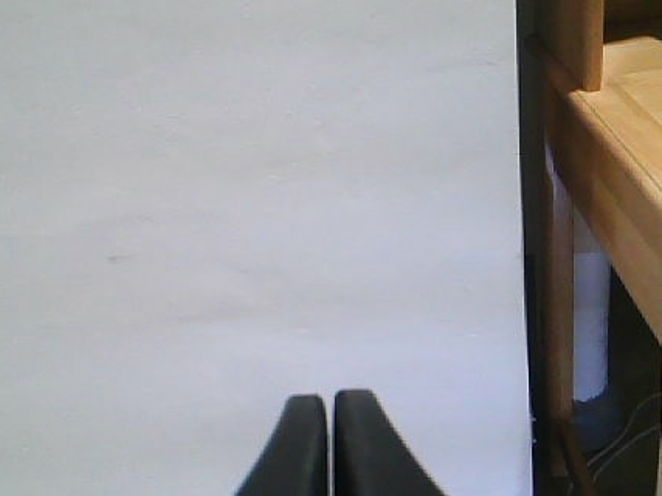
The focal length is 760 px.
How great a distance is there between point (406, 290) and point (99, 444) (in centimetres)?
44.8

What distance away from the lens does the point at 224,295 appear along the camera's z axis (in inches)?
34.43

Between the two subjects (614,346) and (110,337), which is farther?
(614,346)

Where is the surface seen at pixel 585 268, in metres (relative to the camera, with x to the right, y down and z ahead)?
(0.361, 0.030, 1.100)

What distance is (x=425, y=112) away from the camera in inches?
30.15

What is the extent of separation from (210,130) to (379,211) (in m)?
0.20

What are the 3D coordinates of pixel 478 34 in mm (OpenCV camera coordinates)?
(138, -200, 728)

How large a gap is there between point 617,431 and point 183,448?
0.76 m

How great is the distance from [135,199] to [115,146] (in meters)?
0.06

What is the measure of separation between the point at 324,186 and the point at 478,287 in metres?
0.22

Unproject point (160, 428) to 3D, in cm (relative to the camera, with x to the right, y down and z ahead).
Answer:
(-21.7, 23.0, 97.5)

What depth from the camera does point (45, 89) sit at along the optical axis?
0.75 meters

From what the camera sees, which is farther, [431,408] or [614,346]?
[614,346]

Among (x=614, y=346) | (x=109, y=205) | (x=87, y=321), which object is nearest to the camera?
(x=109, y=205)

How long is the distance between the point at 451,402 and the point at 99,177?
50.0 centimetres

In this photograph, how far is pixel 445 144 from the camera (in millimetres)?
784

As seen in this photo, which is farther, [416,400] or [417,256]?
[416,400]

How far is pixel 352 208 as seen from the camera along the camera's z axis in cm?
81.9

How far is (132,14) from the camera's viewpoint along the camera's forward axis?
716 millimetres

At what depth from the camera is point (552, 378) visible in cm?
118.1

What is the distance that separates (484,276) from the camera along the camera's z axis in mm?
866

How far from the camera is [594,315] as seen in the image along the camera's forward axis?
1.16m

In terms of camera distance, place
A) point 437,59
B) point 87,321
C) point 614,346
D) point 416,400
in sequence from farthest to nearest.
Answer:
point 614,346 → point 416,400 → point 87,321 → point 437,59
